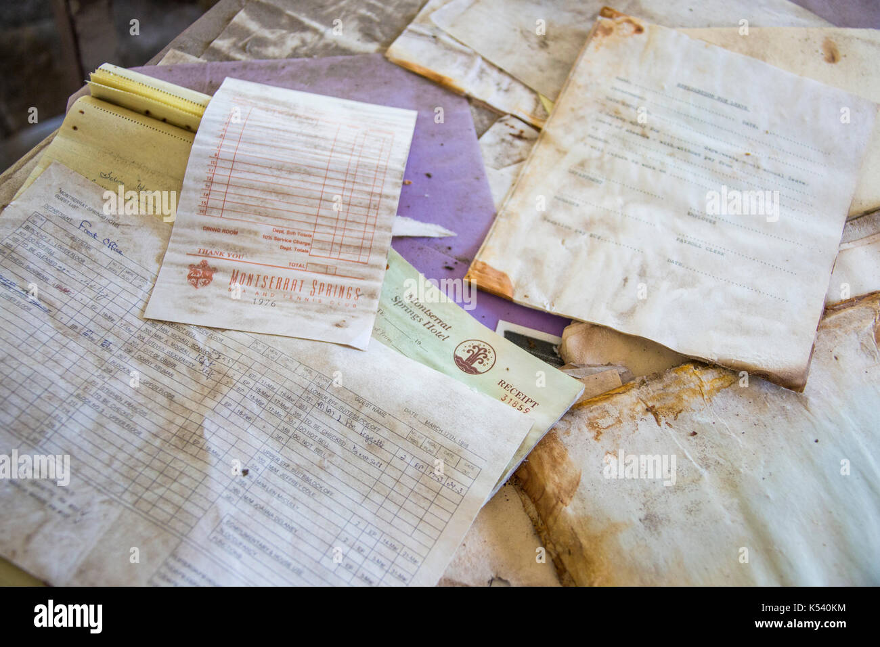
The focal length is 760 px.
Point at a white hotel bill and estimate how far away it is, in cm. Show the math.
Pixel: (285, 216)
Edge pixels: (225, 327), (348, 102)
Apparent size = √((348 − 225)² + (327 − 102)²) = 256 px
Actual size ≈ 14.3 cm
Depth = focal length × actual size / apparent size = 760 × 14.3 / 256 = 42.5 cm
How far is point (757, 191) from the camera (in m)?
0.469
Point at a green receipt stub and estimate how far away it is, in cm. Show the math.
Pixel: (469, 353)
Edge pixels: (383, 286), (557, 420)
Apparent size = √((557 − 383)² + (420 − 286)²) = 220 px
Actual size ≈ 12.1 cm
Depth = focal length × actual size / apparent size = 760 × 12.1 / 220 = 41.8 cm
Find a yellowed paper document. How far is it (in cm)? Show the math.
Pixel: (684, 199)
Edge pixels: (508, 199), (849, 202)
Apparent size = √((849 − 508)² + (202 − 199)²) = 341 px
Actual size ≈ 20.8 cm
Depth = focal length × actual size / apparent size = 760 × 20.8 / 341 = 46.4 cm
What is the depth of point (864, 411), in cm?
40.6
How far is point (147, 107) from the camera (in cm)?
44.6
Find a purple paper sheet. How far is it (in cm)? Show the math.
Pixel: (426, 163)
Edge pixels: (232, 61), (566, 321)
Apparent size = √((566 − 232)² + (321 − 61)²) = 423 px
Actual size ≈ 27.6 cm
Depth = focal length × actual size / apparent size = 760 × 27.6 / 423 = 49.6 cm
